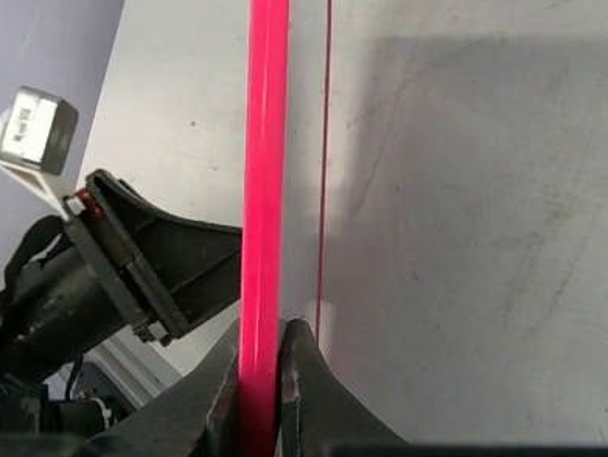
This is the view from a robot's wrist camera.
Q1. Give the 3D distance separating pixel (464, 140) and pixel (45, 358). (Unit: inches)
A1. 10.4 in

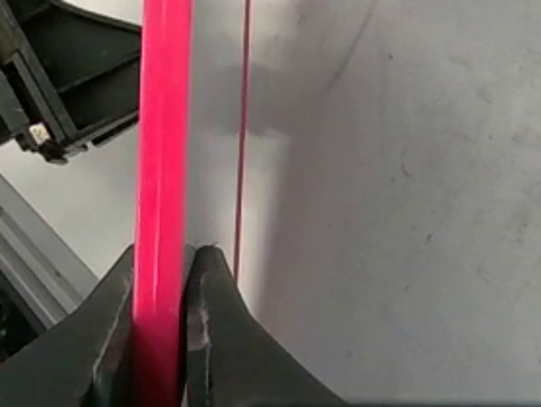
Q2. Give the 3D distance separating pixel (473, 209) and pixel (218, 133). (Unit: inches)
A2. 6.5 in

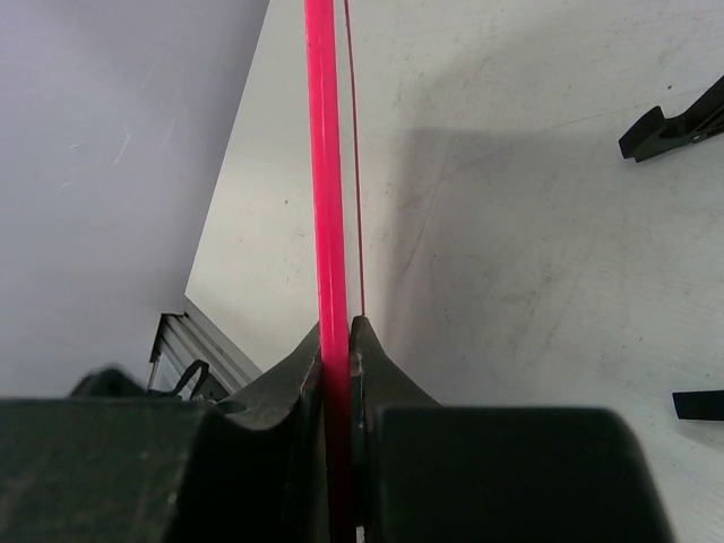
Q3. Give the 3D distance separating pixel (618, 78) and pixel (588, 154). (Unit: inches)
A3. 2.0 in

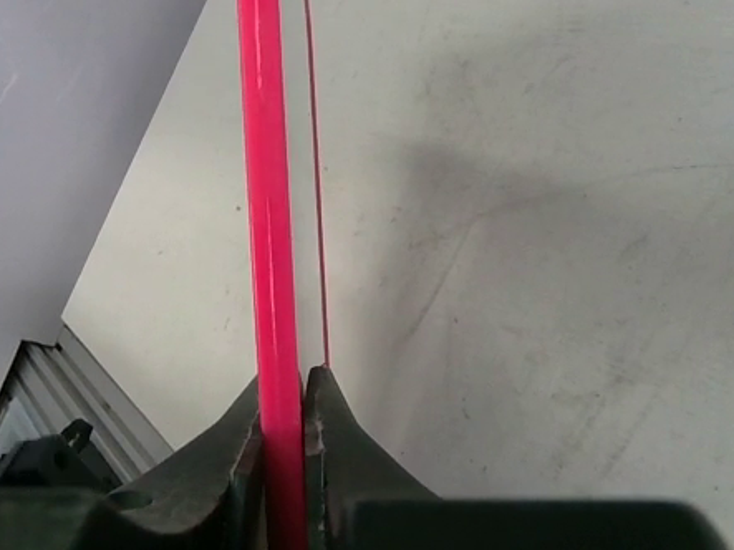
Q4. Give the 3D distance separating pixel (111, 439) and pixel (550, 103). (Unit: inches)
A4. 18.8 in

